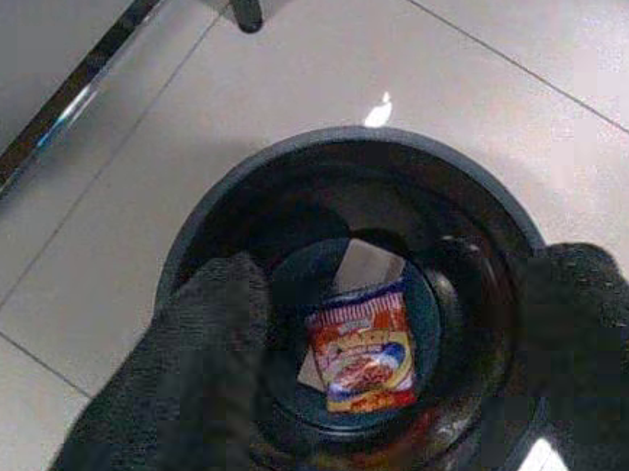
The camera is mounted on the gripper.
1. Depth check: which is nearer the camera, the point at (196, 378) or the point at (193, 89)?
point at (196, 378)
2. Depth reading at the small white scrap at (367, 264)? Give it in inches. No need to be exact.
24
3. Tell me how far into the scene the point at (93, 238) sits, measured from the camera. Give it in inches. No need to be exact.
26
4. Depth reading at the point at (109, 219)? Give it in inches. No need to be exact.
26
